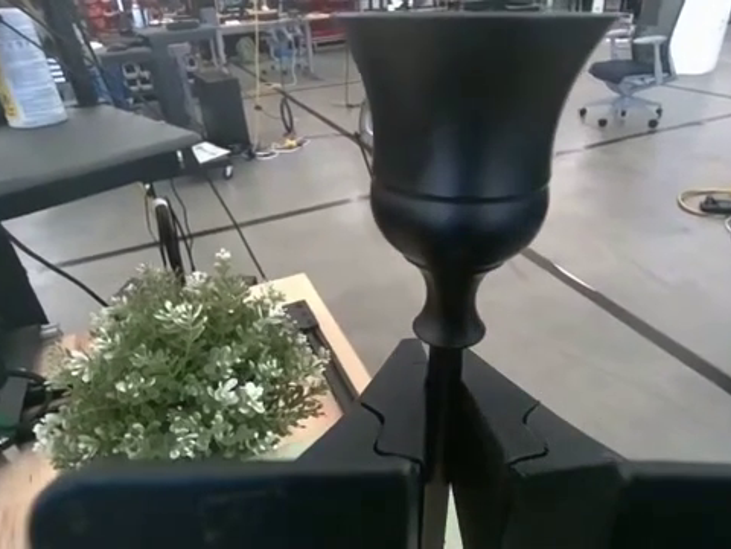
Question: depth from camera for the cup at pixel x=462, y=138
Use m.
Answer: 0.07 m

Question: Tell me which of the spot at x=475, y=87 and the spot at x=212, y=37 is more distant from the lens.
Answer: The spot at x=212, y=37

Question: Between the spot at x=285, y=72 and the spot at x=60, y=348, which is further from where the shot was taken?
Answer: The spot at x=285, y=72

